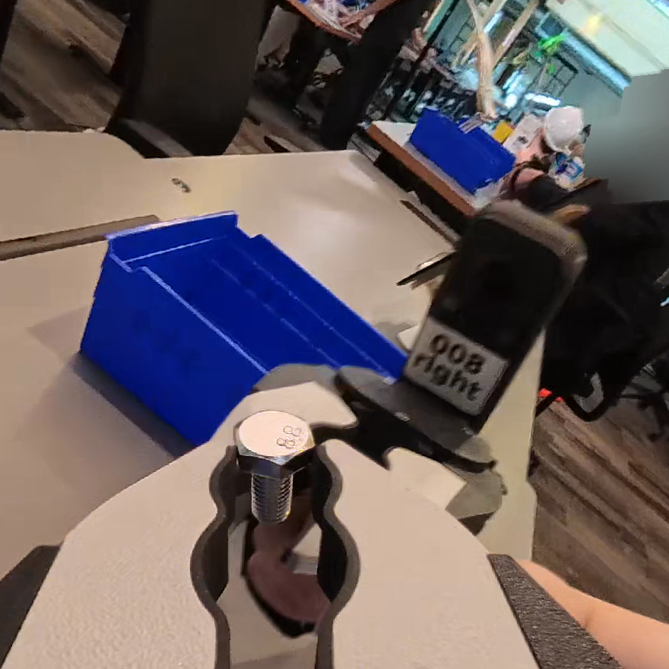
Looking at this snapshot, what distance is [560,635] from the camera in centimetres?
7.7

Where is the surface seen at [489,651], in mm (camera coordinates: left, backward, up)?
(-20, -73, -41)

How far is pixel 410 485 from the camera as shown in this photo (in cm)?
19.6

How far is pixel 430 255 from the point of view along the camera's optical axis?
5.352 ft

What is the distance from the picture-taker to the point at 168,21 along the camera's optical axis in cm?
140.8

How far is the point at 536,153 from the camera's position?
3.726 m

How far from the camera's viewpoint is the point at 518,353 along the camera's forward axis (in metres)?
0.258

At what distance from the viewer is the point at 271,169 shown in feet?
4.481

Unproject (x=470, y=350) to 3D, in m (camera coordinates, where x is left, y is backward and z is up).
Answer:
(-0.057, -0.269, -0.011)

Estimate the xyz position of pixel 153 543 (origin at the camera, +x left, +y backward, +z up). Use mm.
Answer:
(28, -88, -33)

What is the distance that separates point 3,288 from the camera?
501 millimetres

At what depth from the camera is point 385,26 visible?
4.803 m

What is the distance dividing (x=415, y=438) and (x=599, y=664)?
0.162 meters
